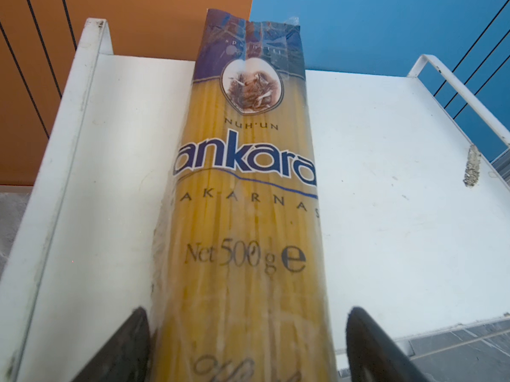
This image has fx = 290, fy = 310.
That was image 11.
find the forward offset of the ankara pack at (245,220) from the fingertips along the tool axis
3.1 centimetres.
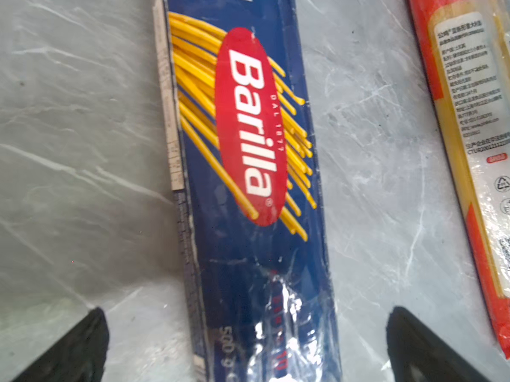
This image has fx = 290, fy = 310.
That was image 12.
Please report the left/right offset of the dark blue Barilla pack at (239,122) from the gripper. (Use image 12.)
Left: 0.3 centimetres.
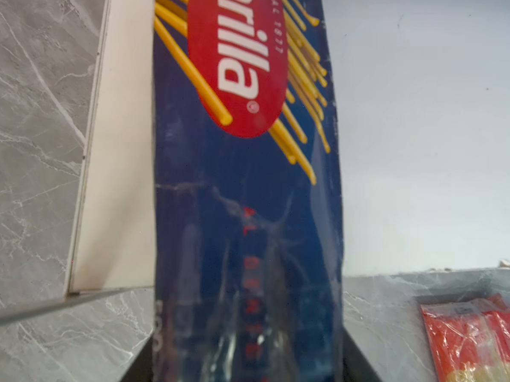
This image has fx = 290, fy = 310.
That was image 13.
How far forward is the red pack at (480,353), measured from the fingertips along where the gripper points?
8.5 centimetres.
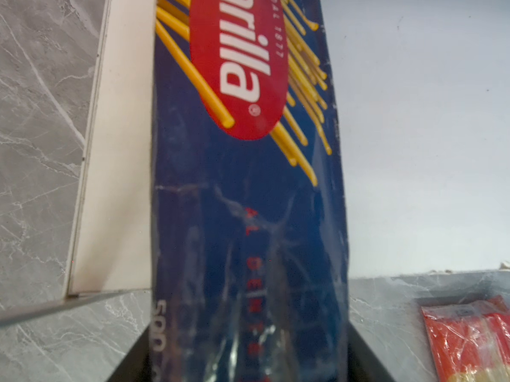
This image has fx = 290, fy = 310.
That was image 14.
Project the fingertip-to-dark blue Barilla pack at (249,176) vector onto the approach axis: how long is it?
0.8 centimetres.
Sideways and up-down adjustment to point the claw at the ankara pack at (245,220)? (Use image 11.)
Left: 0.1 centimetres, then up: 1.7 centimetres.
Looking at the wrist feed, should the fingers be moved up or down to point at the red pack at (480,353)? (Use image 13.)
Down.
